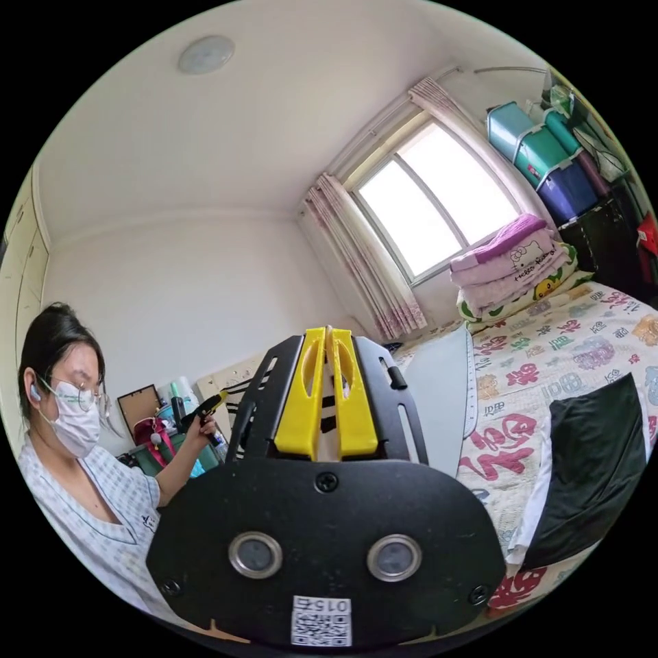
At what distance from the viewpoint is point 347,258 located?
3.00 metres

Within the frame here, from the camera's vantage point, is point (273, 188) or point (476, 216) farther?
point (273, 188)

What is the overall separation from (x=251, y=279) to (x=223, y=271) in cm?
42.0

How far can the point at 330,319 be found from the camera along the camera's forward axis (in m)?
3.21

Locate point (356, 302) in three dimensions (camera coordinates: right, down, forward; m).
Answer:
(0.472, -0.564, 3.256)

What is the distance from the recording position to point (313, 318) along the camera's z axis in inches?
118.94

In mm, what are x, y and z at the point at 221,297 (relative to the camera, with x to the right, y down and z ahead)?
(-1423, -496, 2284)

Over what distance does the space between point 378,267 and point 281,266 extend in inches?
60.52

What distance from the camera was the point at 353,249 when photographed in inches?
111.83

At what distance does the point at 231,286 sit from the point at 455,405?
8.993 feet

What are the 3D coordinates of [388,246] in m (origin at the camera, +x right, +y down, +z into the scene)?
(0.956, -1.422, 2.816)

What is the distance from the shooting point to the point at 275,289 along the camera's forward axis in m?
2.79

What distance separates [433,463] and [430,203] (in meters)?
3.12

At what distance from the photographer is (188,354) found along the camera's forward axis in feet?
6.19

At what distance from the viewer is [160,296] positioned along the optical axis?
1819 millimetres

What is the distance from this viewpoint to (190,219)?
225.7 centimetres

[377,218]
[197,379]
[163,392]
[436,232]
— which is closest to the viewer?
[163,392]

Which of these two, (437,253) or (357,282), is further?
(357,282)

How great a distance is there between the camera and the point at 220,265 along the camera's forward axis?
2384 mm

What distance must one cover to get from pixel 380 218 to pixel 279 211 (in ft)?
6.26

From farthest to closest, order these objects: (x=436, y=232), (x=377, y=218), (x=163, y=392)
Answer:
(x=377, y=218) → (x=436, y=232) → (x=163, y=392)

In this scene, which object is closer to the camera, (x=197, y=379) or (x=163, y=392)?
(x=163, y=392)

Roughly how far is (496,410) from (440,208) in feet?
9.09
